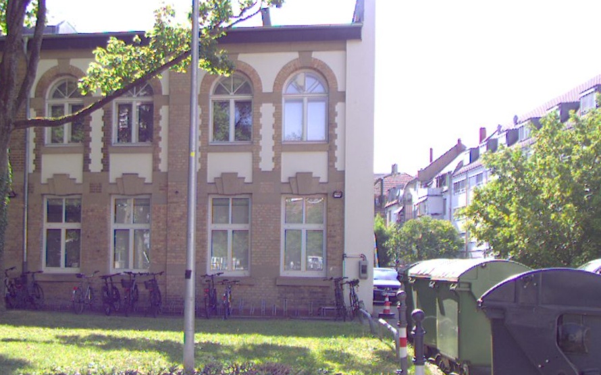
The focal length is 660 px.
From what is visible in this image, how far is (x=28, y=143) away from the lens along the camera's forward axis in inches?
748

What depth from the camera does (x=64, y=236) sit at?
2255 centimetres

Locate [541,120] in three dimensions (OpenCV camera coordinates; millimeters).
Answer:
(11089, -2914, 33532)

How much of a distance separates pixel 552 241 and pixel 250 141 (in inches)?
743

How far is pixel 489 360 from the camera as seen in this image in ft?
14.9

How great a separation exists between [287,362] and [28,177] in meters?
13.7

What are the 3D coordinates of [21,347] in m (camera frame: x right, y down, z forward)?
(-3.67, 2.01, 8.24)

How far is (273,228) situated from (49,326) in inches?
351

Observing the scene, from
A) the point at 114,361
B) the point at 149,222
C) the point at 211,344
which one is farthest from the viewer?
the point at 149,222

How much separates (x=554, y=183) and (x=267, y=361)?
26077mm

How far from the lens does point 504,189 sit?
112 feet

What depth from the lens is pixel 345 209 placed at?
1872 centimetres

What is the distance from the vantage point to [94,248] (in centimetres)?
1869

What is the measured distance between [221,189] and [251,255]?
204cm

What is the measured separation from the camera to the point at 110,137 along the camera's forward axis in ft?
63.3

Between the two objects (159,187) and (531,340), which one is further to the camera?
(159,187)

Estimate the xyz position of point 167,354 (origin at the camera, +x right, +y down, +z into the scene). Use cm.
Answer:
(-165, 199, 801)

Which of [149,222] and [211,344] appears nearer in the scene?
[211,344]

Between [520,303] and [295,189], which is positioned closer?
[520,303]

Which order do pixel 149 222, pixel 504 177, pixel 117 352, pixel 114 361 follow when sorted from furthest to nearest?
1. pixel 504 177
2. pixel 149 222
3. pixel 117 352
4. pixel 114 361

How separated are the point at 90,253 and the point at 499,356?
1597 centimetres

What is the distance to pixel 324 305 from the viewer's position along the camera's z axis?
728 inches

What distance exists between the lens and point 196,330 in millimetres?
10690
